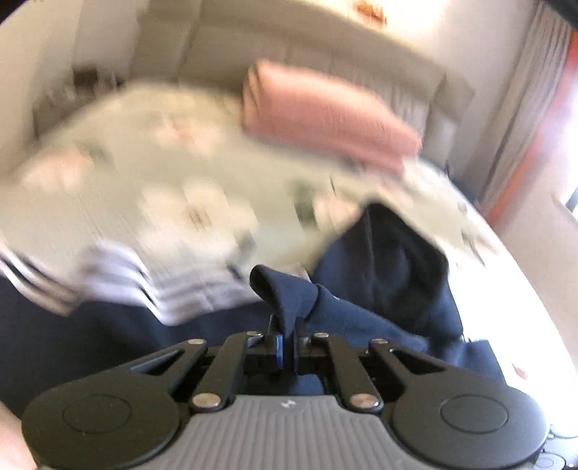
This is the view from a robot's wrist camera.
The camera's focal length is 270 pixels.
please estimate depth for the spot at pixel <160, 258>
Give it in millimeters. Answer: 294 mm.
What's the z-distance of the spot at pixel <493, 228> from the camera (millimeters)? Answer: 1549 mm.
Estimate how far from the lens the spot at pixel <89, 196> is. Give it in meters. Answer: 0.318 m.
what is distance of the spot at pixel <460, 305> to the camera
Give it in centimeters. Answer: 45.2 cm.
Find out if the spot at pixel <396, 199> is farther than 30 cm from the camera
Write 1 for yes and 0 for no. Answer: 1
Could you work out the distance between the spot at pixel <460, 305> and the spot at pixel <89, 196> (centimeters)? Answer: 67.9 cm.
